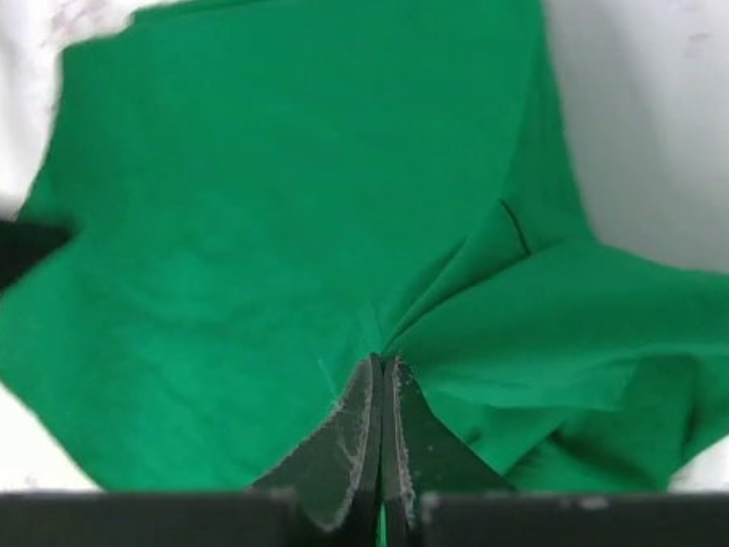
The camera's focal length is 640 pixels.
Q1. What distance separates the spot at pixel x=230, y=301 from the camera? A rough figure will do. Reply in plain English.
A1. Along the camera's viewing axis, the spot at pixel x=230, y=301 is 16 inches out.

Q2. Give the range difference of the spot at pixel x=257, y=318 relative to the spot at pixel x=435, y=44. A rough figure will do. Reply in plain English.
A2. Relative to the spot at pixel x=435, y=44, the spot at pixel x=257, y=318 is further back by 3 inches.

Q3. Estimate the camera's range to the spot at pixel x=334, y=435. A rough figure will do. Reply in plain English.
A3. In this image, the depth of the spot at pixel x=334, y=435 is roughly 4 inches.

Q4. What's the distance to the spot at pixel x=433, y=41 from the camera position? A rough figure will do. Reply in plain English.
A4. As far as I can tell, the spot at pixel x=433, y=41 is 12 inches from the camera.

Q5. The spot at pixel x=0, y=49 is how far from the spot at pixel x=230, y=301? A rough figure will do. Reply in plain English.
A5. Measured in 3D, the distance from the spot at pixel x=230, y=301 to the spot at pixel x=0, y=49 is 10 inches.

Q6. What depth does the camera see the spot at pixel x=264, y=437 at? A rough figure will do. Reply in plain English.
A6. In this image, the depth of the spot at pixel x=264, y=437 is roughly 16 inches.

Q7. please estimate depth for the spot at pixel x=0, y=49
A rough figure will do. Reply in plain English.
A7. The depth of the spot at pixel x=0, y=49 is 18 inches.

